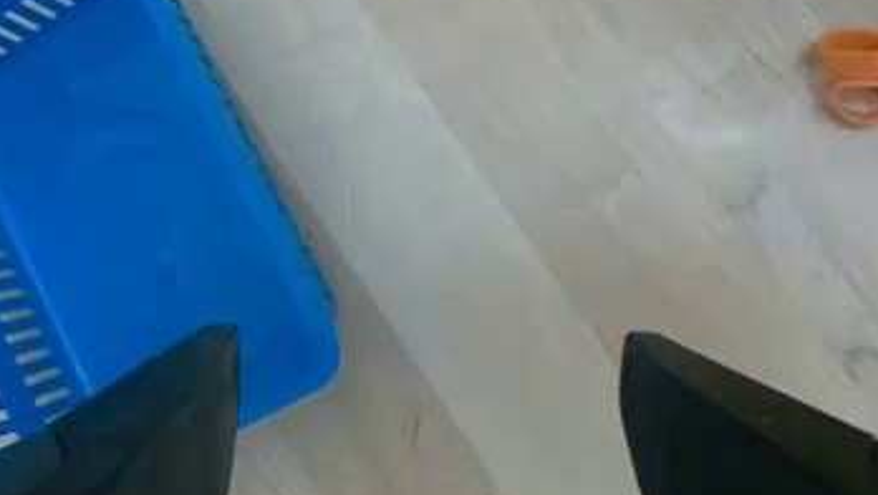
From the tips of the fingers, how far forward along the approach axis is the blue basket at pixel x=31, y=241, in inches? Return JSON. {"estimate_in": 6}
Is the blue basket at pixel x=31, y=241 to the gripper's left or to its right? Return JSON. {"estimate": "left"}
